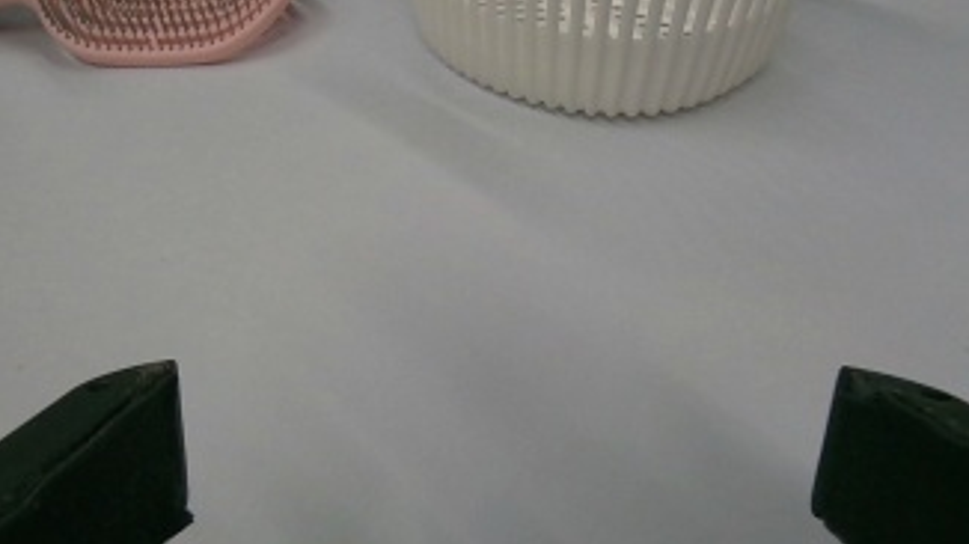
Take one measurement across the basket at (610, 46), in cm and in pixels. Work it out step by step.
Real size: about 12.4 cm
Opposite edges: (429, 46), (771, 46)
Apparent size = 771 - 429 = 342 px
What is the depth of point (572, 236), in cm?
19.6
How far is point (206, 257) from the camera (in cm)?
20.3
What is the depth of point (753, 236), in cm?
19.0
